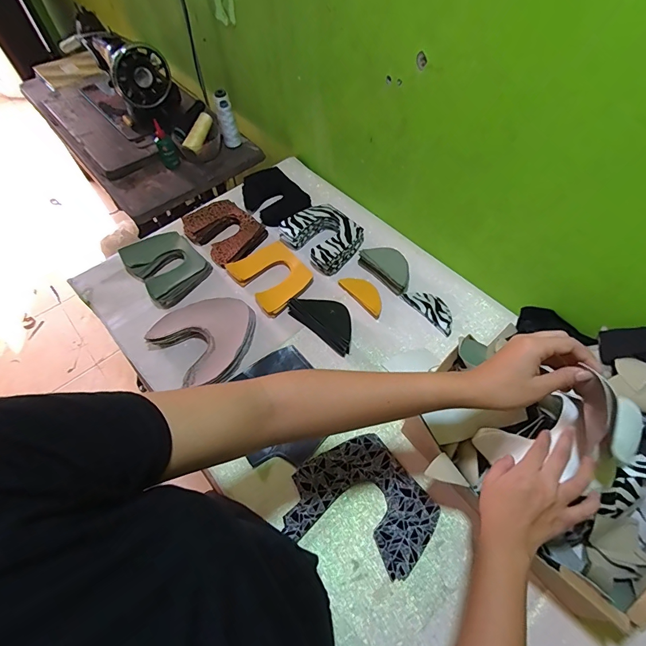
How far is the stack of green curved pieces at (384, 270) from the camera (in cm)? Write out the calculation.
Edges: (360, 251), (407, 289)
Physical size ≈ 12.2 cm
Size in pixels = √((407 − 360)² + (289 − 251)²) = 60 px
Focal length ≈ 380 px
Depth = focal length × physical size / size in pixels = 380 × 12.2 / 60 = 77.3 cm
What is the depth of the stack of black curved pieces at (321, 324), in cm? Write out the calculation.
Edges: (289, 302), (349, 352)
Physical size ≈ 14.7 cm
Size in pixels = √((349 − 289)² + (352 − 302)²) = 78 px
Depth = focal length × physical size / size in pixels = 380 × 14.7 / 78 = 71.6 cm
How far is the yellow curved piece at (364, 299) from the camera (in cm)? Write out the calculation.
Edges: (339, 279), (379, 317)
Physical size ≈ 10.7 cm
Size in pixels = √((379 − 339)² + (317 − 279)²) = 55 px
Depth = focal length × physical size / size in pixels = 380 × 10.7 / 55 = 73.9 cm
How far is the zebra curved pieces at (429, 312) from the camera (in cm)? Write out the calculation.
Edges: (403, 293), (451, 333)
Physical size ≈ 11.9 cm
Size in pixels = √((451 − 403)² + (333 − 293)²) = 62 px
Depth = focal length × physical size / size in pixels = 380 × 11.9 / 62 = 72.9 cm
